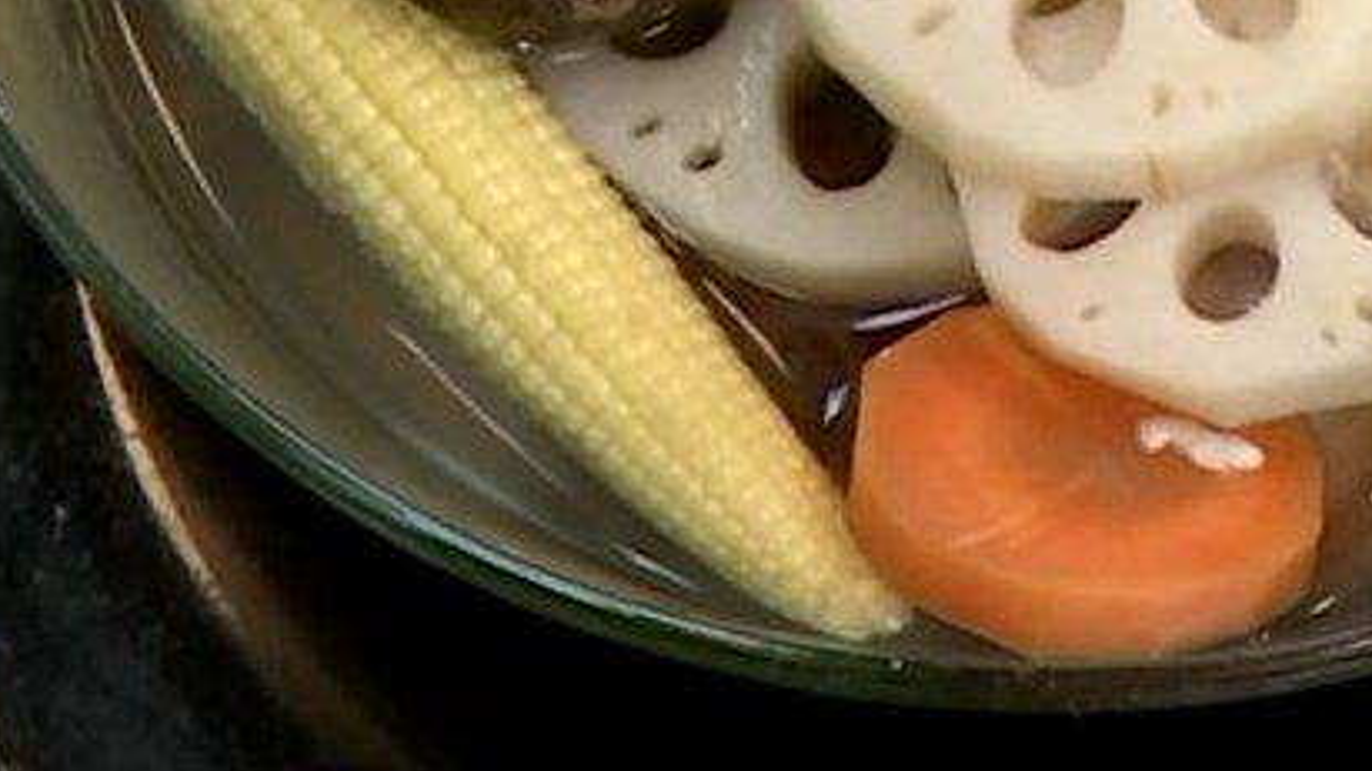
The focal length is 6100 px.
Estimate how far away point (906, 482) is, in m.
0.450
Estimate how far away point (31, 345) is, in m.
0.488
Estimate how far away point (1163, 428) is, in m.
0.448
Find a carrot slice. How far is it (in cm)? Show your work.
Position in the image: (1066, 502)
Edge pixels: (856, 432), (1306, 582)
Size in the image = √((1306 - 856)² + (582 - 432)²) = 474 px
Real size ≈ 3.5 cm
Distance from the camera = focal length × real size / size in the image = 6100 × 3.5 / 474 = 45.0 cm
